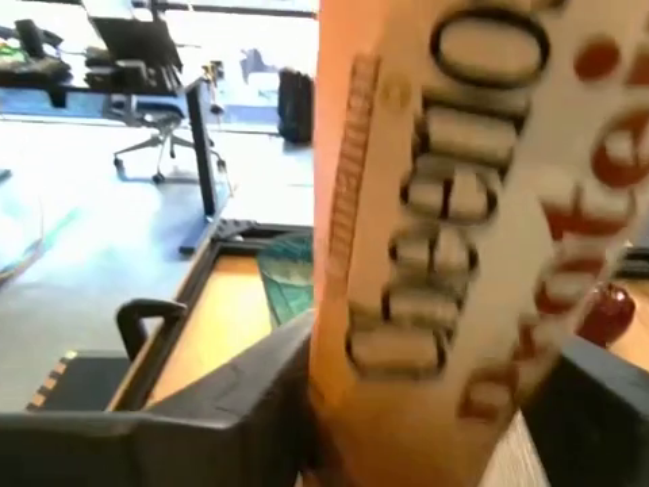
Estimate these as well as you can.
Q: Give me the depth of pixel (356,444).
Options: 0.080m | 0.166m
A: 0.080m
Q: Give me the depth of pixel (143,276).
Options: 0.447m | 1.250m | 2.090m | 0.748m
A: 2.090m
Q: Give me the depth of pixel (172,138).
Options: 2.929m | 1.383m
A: 2.929m
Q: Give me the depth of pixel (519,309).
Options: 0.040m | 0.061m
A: 0.061m
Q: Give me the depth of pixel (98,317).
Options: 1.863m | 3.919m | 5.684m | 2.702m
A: 1.863m
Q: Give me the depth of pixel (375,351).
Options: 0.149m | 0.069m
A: 0.069m
